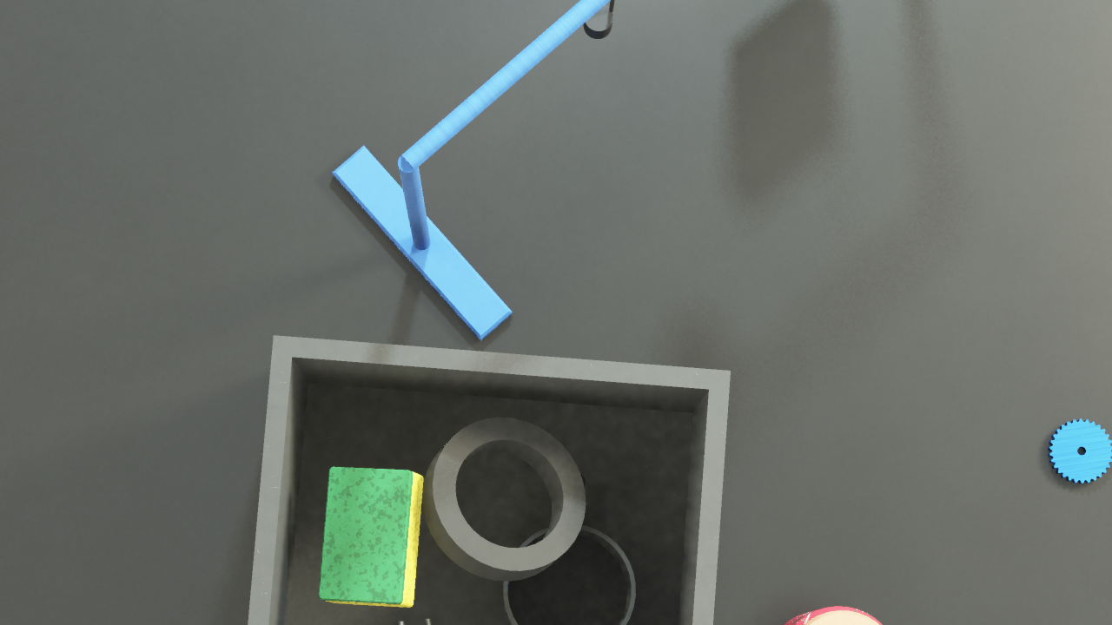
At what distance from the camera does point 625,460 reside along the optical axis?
213.4cm

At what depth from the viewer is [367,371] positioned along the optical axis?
202.9 centimetres

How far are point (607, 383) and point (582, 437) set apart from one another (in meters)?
0.16

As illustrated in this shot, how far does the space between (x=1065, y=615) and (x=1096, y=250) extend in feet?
0.86

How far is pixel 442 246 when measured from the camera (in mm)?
2142

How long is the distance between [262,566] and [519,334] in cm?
29.4

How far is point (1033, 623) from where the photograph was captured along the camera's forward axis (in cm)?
212.7

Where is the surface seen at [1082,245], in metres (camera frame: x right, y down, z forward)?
(0.377, -0.048, 2.162)

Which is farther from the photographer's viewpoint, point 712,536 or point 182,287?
point 182,287

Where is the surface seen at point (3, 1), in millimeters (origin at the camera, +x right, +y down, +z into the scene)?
(-397, -224, 2170)

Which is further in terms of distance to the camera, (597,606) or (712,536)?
(597,606)

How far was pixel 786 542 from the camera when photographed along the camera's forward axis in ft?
6.99

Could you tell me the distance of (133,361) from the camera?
7.019 ft

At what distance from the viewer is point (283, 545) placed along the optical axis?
6.641 feet

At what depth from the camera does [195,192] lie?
2155 mm

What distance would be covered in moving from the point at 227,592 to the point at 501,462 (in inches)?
8.40

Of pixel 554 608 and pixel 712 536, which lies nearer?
pixel 712 536
